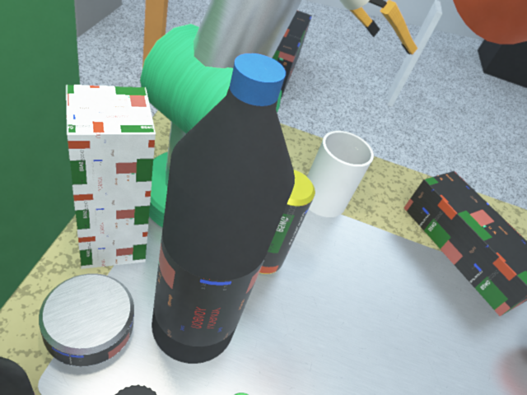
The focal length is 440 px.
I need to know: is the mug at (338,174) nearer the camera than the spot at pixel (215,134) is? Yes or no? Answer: no
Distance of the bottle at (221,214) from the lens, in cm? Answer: 28 cm
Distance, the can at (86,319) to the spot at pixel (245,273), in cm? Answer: 18 cm
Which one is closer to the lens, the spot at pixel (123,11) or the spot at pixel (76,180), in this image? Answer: the spot at pixel (76,180)
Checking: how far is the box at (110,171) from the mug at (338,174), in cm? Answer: 29 cm
